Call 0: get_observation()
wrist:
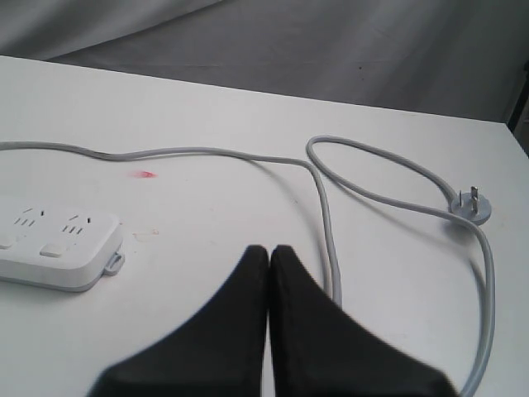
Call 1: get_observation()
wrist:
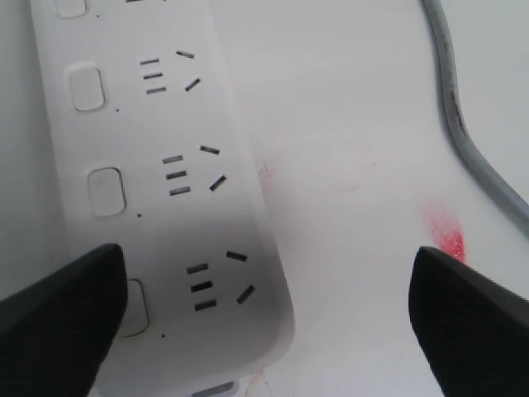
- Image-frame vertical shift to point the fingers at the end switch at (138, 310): down
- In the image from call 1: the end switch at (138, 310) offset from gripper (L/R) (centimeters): 4 left
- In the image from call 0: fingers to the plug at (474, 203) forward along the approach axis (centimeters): 28
